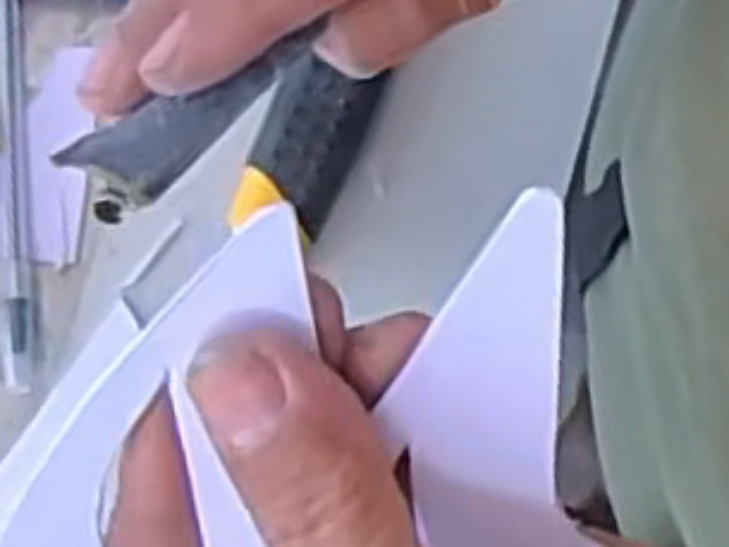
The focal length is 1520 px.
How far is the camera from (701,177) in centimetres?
32.2

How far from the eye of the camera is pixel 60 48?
48.9 centimetres

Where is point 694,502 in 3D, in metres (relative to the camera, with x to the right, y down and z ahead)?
(0.076, 0.053, 0.360)

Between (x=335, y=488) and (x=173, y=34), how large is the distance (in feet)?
0.309

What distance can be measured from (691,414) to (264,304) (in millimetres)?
136

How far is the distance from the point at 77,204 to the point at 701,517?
0.221 meters

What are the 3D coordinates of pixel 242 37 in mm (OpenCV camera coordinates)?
(-23, -44, 282)

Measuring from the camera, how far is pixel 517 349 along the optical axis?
25.5 cm

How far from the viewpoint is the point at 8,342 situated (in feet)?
1.525

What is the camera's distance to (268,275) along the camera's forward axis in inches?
9.81

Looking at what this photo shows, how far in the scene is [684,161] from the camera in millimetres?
329

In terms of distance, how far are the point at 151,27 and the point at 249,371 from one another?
0.083m

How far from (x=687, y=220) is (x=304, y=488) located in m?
0.128

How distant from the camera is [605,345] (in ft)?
1.437

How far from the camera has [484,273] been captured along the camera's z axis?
253 millimetres

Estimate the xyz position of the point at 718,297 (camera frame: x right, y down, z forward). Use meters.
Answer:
(0.074, 0.005, 0.325)

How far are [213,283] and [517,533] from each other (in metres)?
0.072

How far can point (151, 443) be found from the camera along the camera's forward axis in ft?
0.849
